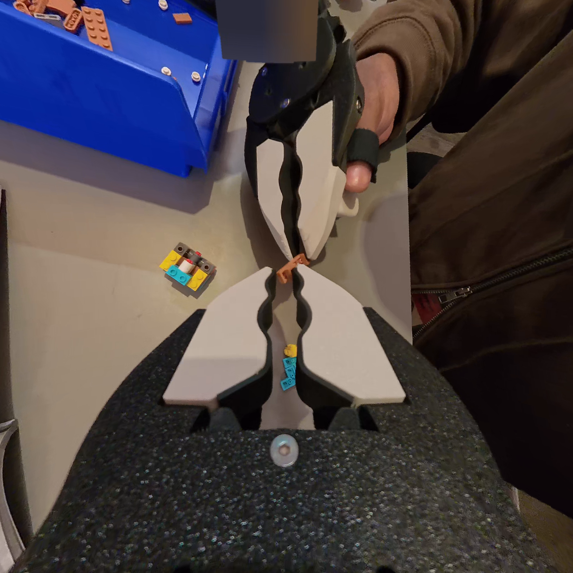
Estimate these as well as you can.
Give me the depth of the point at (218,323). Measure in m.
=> 0.087 m
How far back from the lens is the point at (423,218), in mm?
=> 303 mm
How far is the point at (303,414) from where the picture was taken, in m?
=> 0.215 m
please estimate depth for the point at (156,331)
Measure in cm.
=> 19.0 cm
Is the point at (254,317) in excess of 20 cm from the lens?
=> No
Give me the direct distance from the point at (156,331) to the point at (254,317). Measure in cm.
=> 13.7 cm
